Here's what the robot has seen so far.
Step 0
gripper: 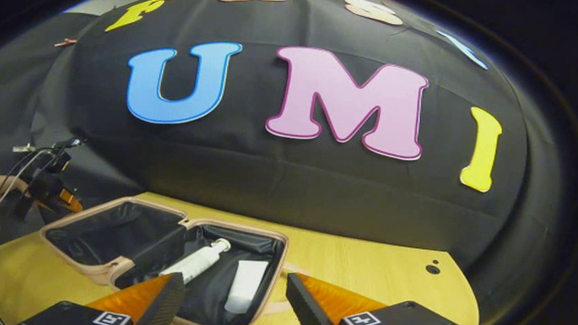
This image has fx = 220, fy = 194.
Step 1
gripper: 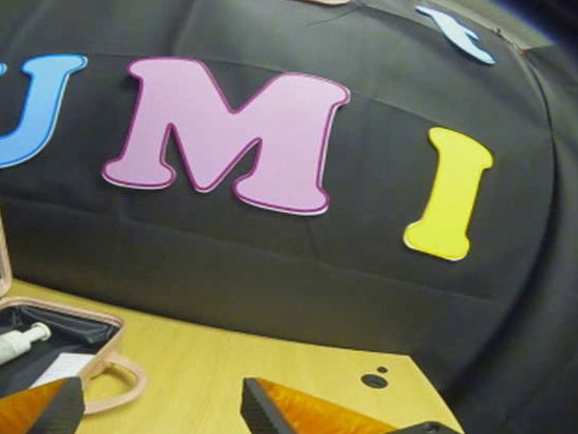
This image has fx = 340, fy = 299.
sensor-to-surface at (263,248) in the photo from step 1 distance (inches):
23.2
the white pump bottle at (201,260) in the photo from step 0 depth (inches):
13.0
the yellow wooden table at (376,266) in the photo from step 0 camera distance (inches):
18.9
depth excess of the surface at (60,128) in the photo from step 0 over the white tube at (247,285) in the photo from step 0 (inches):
4.8
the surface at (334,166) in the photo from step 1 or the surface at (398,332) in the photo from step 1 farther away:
surface at (398,332) in the photo from step 1
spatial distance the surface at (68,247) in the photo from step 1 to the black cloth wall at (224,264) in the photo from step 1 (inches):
12.0
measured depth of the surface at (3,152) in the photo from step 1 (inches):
17.3
